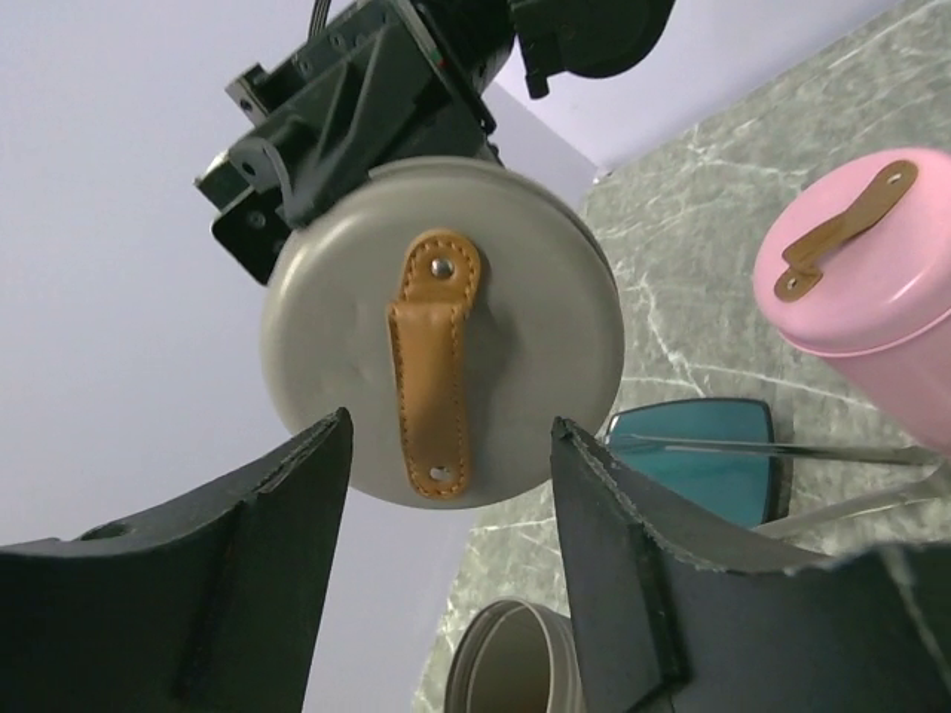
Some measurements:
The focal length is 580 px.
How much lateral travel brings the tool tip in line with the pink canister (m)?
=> Right: 0.184 m
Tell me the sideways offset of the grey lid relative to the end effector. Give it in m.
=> Right: 0.025 m
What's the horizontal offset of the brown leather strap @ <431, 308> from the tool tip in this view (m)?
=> Left: 0.005 m
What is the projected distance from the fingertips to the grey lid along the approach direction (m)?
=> Roughly 0.028 m
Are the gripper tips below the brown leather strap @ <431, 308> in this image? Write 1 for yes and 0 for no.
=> 1
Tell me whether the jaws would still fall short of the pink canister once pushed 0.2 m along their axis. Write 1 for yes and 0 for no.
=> 0
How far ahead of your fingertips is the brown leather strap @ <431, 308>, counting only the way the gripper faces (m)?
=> Roughly 0.022 m
